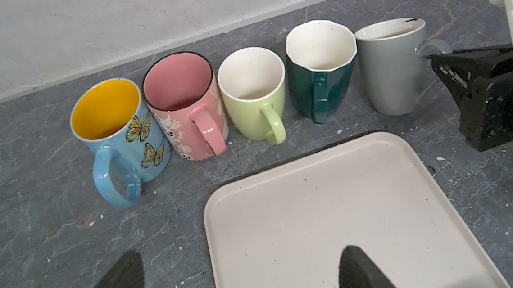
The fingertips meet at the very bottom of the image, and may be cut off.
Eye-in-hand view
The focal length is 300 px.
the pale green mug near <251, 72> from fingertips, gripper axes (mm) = right by 15, down by 65, forward by 315
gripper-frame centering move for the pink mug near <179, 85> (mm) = left by 80, down by 77
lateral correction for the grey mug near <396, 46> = right
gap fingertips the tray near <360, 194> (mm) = 309
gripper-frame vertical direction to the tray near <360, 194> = down
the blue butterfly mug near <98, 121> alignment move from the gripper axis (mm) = left by 180, down by 109
